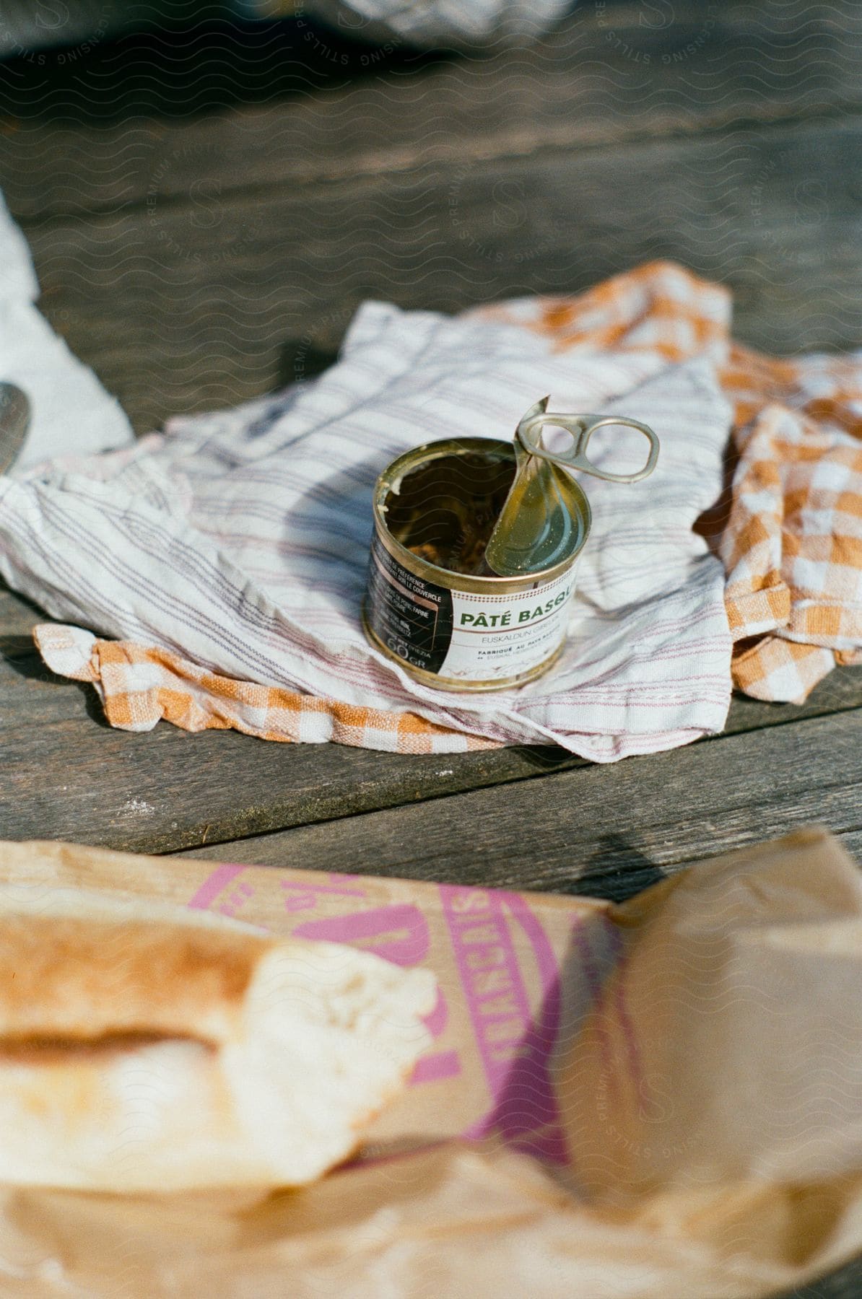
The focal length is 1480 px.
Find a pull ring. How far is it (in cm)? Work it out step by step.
Position in the image: (581, 441)
Edges: (517, 426), (657, 459)
Size in the image = sqrt((657 - 517)**2 + (459 - 426)**2) = 144 px
Real size ~ 4.4 cm
Distance = focal length * real size / size in the image = 1480 * 4.4 / 144 = 45.2 cm
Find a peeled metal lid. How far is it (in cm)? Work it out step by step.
Position in the image: (548, 491)
Edges: (498, 576), (597, 415)
Size in the image = sqrt((597 - 498)**2 + (576 - 415)**2) = 189 px
Real size ~ 6.0 cm
Distance = focal length * real size / size in the image = 1480 * 6.0 / 189 = 47.0 cm
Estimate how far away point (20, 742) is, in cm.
47.0
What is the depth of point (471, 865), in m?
0.444
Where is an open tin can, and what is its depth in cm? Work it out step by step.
Position in the image: (454, 571)
Edges: (415, 677), (545, 399)
Size in the image = sqrt((545 - 415)**2 + (677 - 399)**2) = 307 px
Real size ~ 9.9 cm
Distance = focal length * real size / size in the image = 1480 * 9.9 / 307 = 47.7 cm
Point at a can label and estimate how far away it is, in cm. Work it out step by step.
Position in the image: (466, 623)
Edges: (367, 607), (562, 638)
Size in the image = sqrt((562 - 367)**2 + (638 - 607)**2) = 197 px
Real size ~ 6.3 cm
Distance = focal length * real size / size in the image = 1480 * 6.3 / 197 = 47.3 cm
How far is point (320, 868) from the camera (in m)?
0.439
